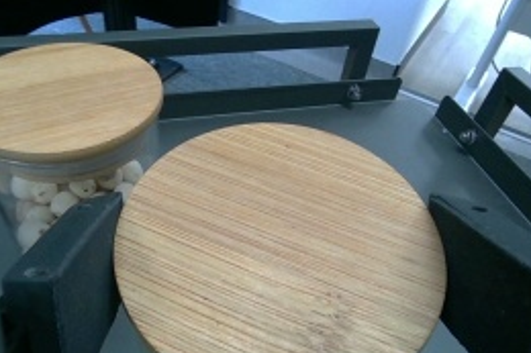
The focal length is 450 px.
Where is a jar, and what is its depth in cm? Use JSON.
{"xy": [58, 105], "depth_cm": 14.3}
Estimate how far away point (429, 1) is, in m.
1.578
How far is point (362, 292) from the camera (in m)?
0.083
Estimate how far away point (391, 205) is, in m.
0.097
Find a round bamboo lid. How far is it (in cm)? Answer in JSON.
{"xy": [280, 260], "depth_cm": 8.7}
